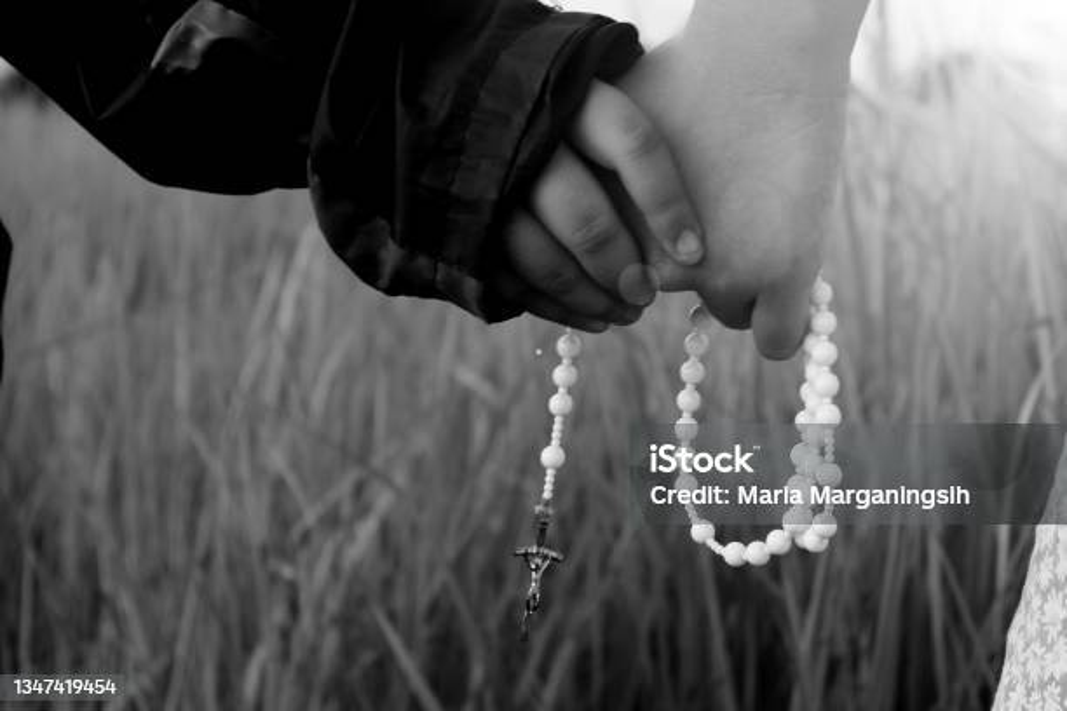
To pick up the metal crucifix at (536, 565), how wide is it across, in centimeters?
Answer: Somewhere near 1.3 cm.
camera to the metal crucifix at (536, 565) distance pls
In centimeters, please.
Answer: 53.3 cm from the camera.
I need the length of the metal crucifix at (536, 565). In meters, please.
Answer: 0.039 m or so.
